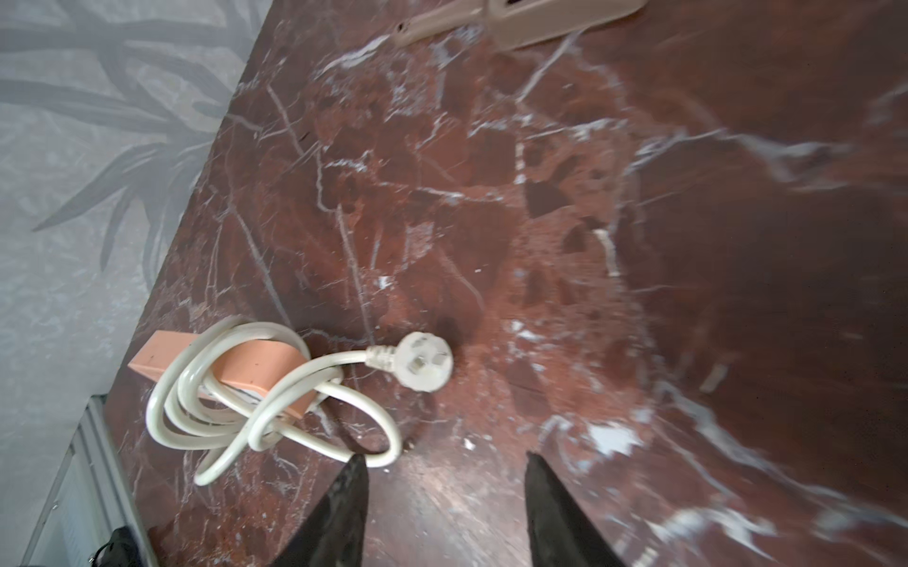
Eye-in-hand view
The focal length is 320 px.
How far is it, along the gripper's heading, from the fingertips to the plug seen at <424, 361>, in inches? That'd be 3.4 in.
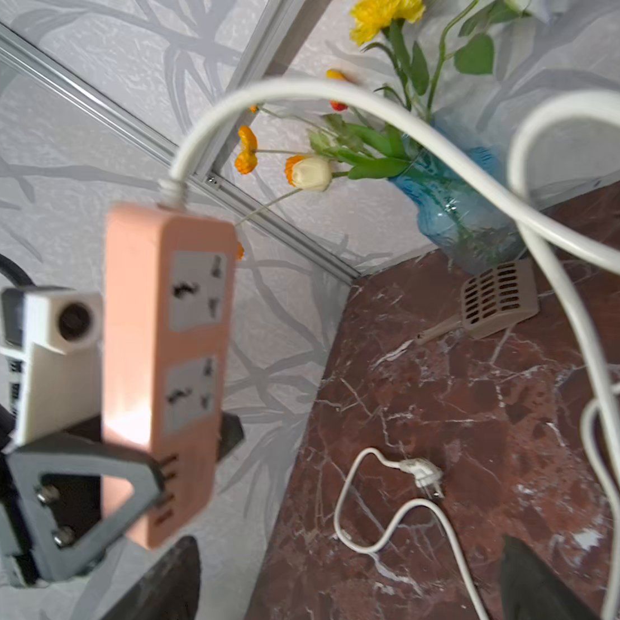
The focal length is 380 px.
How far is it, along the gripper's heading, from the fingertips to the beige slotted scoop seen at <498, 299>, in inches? That'd be 15.3 in.
